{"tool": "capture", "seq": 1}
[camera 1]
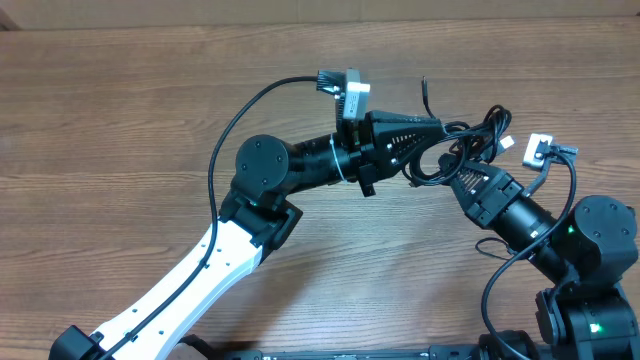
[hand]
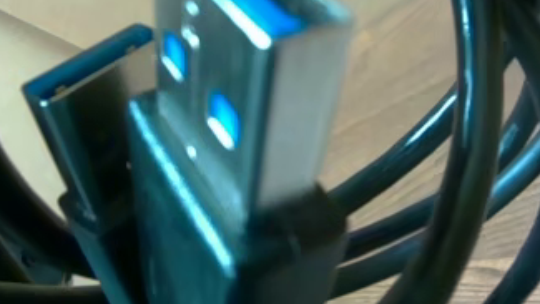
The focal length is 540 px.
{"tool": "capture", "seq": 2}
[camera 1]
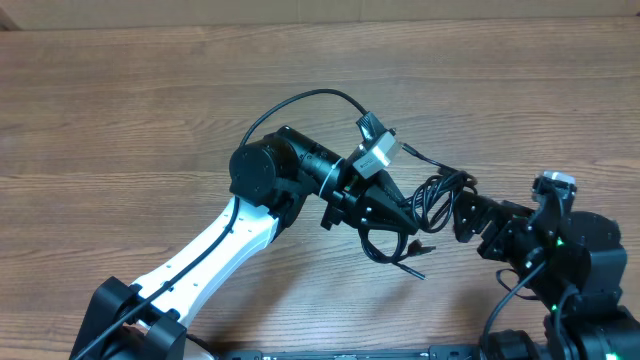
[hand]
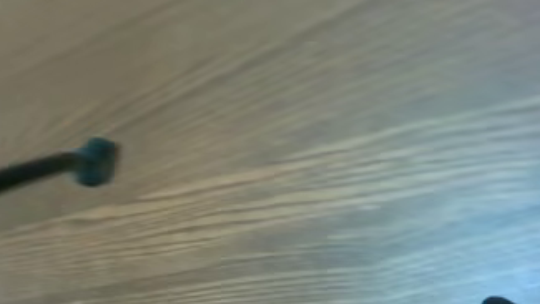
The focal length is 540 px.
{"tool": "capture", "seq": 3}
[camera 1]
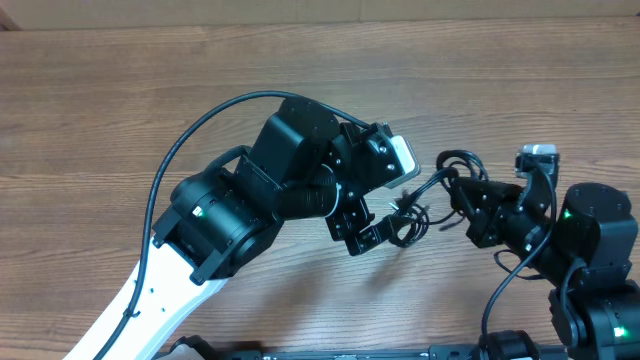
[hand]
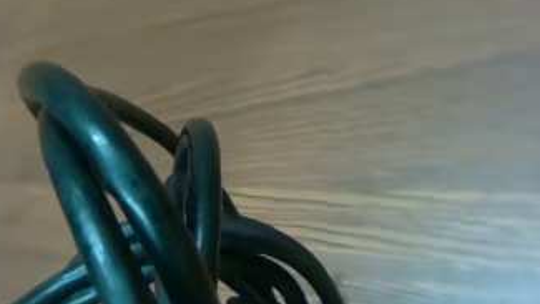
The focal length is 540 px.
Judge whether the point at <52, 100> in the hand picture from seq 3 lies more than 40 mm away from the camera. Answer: Yes.
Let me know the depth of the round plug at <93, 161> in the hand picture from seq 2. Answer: 510 mm.
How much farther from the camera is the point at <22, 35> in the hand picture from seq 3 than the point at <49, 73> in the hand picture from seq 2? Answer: 160 mm.
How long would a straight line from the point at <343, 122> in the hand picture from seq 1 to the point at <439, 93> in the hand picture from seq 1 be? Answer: 174 mm.
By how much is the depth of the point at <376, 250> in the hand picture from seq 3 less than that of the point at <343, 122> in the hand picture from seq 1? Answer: 360 mm.
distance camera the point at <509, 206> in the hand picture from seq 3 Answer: 386 mm.
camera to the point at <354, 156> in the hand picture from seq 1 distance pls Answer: 716 mm.
